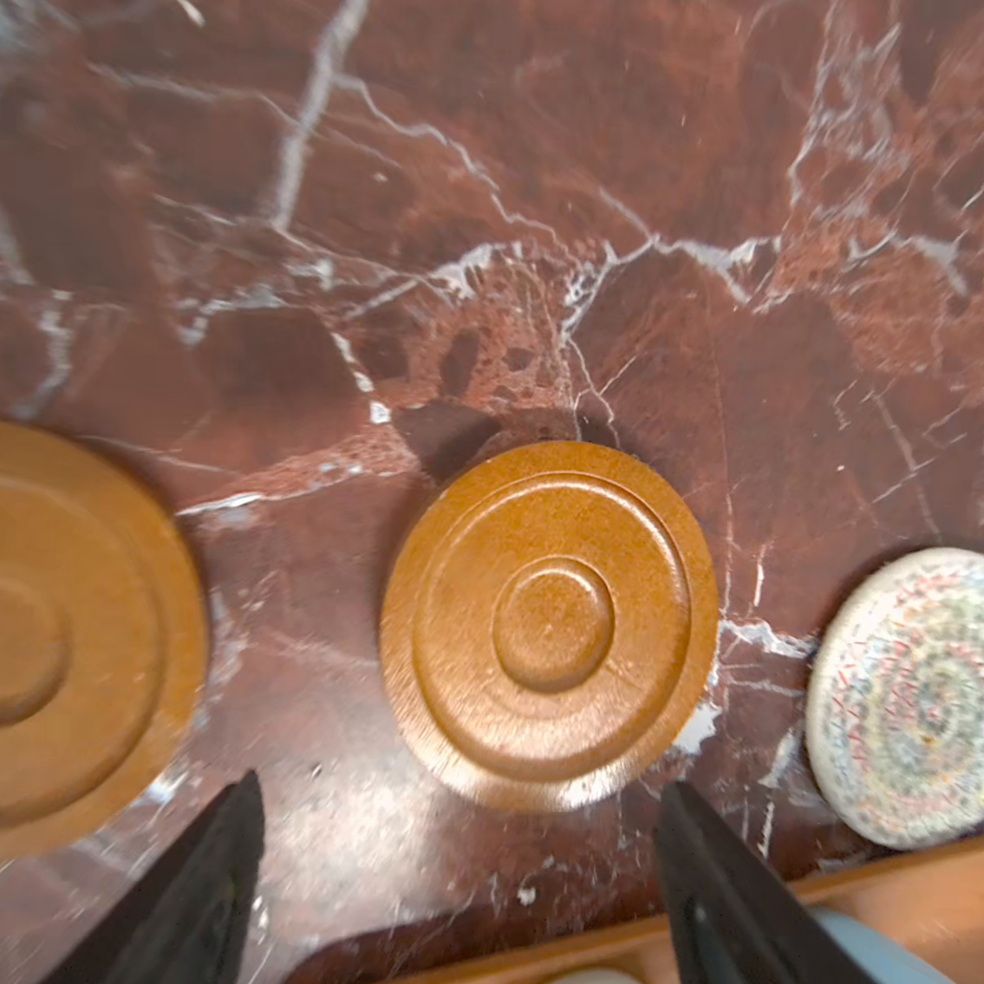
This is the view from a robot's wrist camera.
Q1. Would the brown wooden coaster at (550,621) make it through a 20cm-wide passage?
A1. Yep.

Q2. Along the viewing direction, how far away is the brown wooden coaster at (550,621)?
A2. It's about 18cm away.

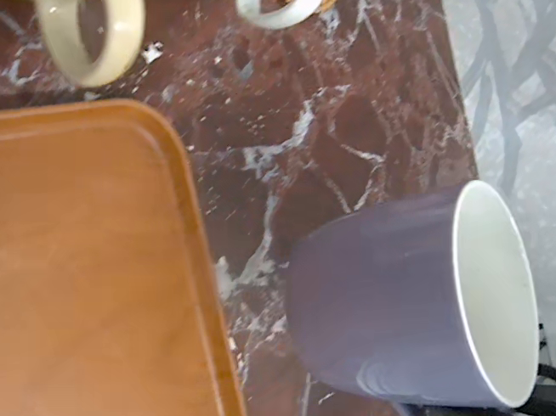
Q3. Along the viewing direction, how far away is the lavender cup?
A3. It's about 23cm away.

